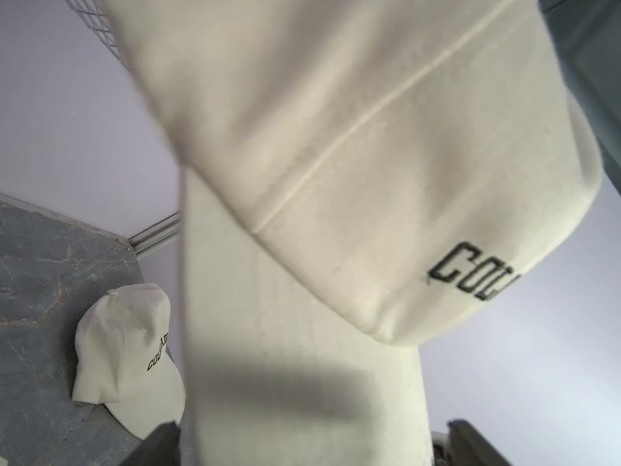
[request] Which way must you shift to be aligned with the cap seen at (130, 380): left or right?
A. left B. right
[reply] A
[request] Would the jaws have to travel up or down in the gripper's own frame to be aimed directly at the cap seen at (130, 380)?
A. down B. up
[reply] A
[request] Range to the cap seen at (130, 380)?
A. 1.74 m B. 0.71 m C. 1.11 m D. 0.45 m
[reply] D
